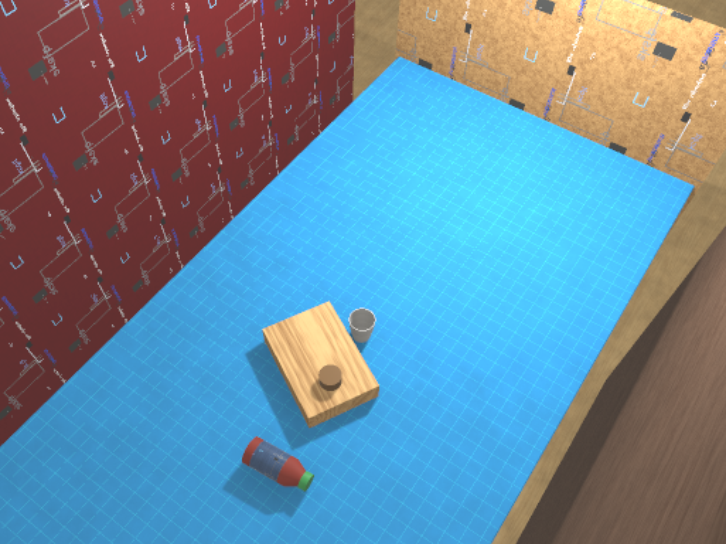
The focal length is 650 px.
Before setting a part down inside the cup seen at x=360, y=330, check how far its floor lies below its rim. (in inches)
~2.0 inches.
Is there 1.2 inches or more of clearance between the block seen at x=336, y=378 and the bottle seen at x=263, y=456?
Yep.
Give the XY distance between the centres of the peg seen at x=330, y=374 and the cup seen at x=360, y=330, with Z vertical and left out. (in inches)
~5.1 inches.
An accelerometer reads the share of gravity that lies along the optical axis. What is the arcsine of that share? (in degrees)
~54 deg.
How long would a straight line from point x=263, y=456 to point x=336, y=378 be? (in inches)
~7.0 inches.
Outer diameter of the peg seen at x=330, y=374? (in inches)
~1.6 inches.
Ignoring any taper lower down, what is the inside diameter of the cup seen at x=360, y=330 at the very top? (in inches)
~1.8 inches.
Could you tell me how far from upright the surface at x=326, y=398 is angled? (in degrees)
~89 deg.
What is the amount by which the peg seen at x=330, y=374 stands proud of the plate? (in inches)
~0.9 inches.
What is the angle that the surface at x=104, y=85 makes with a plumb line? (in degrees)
~0 deg.
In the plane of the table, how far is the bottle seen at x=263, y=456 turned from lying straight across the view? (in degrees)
~29 deg.
